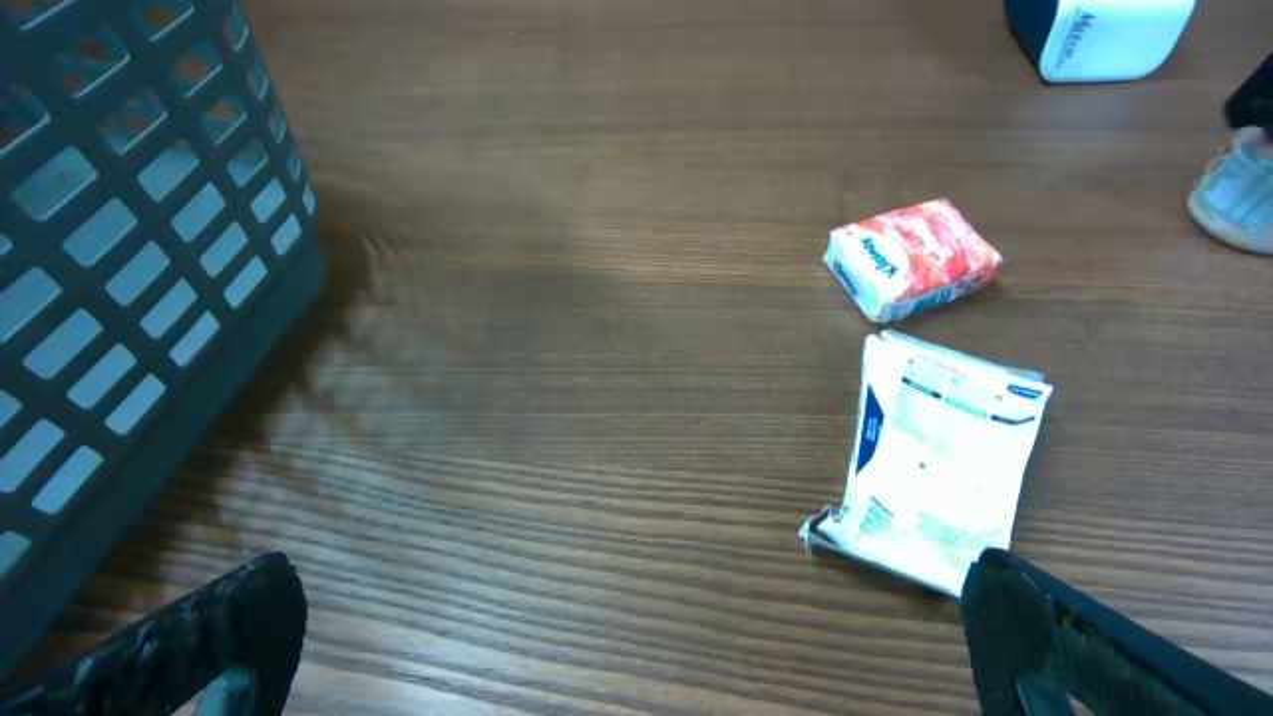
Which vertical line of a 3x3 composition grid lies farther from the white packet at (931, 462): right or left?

left

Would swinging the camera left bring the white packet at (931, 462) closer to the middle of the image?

no

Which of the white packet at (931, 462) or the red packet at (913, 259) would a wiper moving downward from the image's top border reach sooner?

the red packet

